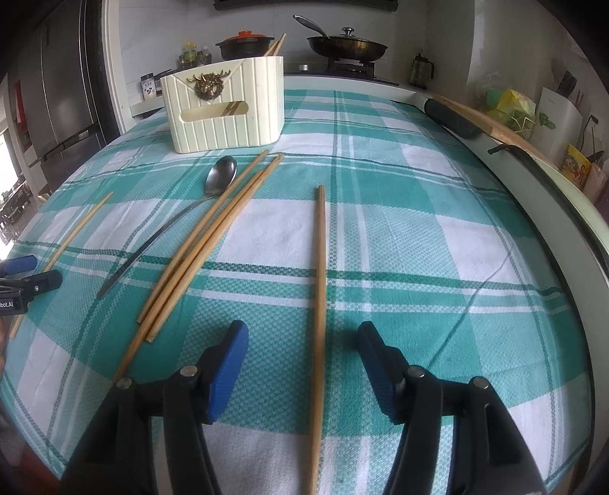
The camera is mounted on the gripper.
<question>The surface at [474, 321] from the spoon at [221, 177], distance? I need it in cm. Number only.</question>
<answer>24.0</answer>
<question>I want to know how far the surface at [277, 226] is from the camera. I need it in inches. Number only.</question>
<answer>7.0</answer>
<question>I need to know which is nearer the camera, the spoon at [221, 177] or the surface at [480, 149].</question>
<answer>spoon at [221, 177]</answer>
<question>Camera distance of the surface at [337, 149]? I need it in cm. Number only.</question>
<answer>27.3</answer>
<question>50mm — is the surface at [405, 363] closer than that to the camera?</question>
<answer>no</answer>
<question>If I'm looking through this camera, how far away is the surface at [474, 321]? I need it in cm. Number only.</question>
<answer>12.1</answer>
